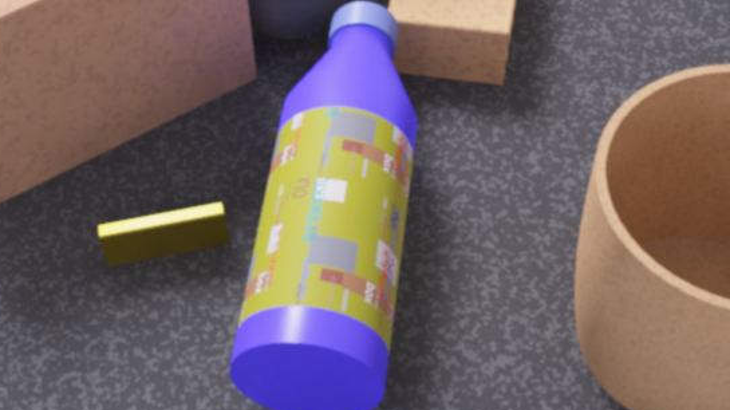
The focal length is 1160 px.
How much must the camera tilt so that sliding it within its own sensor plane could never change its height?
38°.

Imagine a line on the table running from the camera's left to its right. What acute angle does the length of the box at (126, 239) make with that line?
13°.

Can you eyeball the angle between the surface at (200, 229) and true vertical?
0°.

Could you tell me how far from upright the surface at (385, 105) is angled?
55°.

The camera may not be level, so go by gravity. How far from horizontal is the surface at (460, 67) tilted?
90°.

